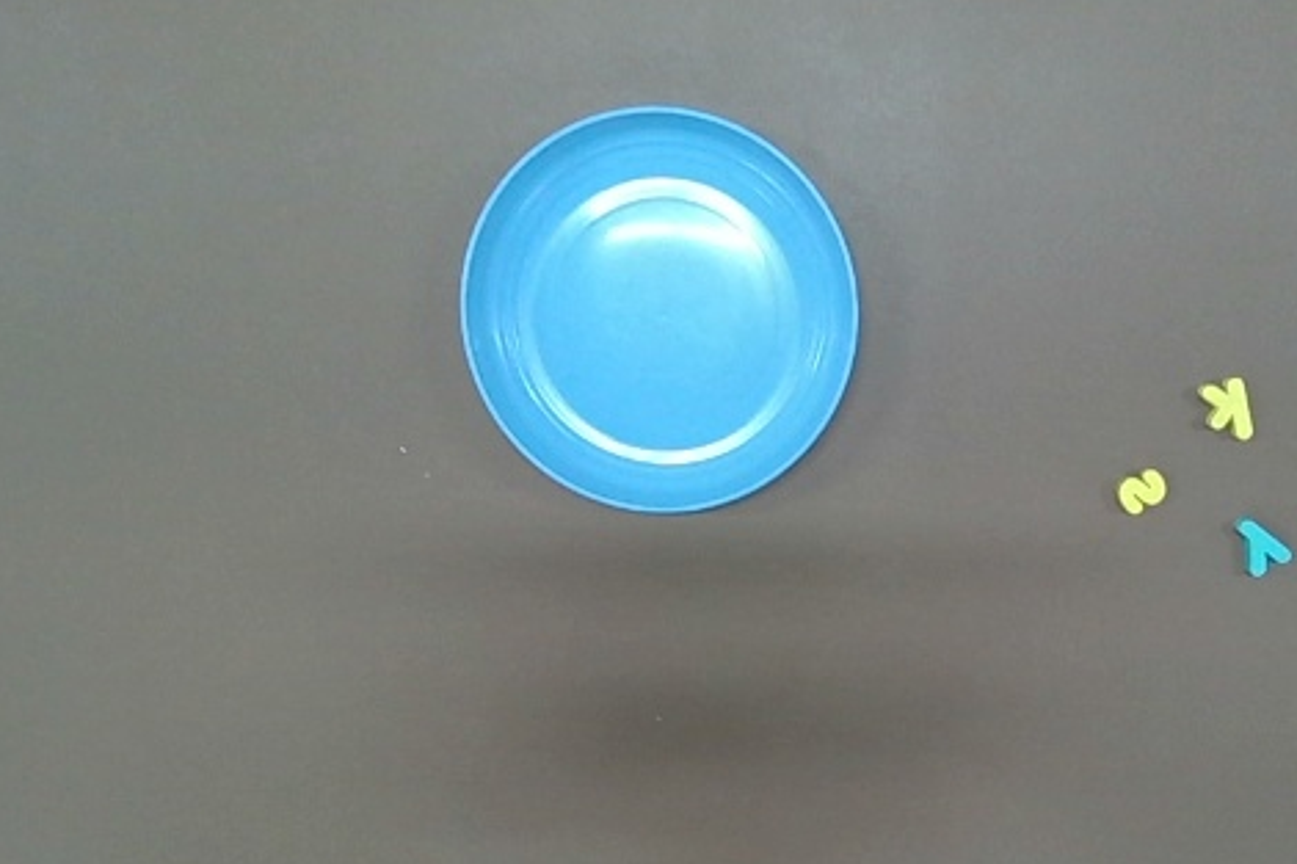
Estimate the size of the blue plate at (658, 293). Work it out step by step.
True size ≈ 19.8 cm
Edges: (659, 109), (659, 512)
Apparent size = 512 − 109 = 403 px
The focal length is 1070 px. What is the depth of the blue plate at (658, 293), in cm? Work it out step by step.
Distance = focal length × true size / apparent size = 1070 × 19.8 / 403 = 52.6 cm
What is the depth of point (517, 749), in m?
0.608
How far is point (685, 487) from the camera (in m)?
0.560
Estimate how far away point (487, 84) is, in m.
0.529
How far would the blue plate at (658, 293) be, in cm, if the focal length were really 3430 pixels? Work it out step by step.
Distance = focal length × true size / apparent size = 3430 × 19.8 / 403 = 168.5 cm
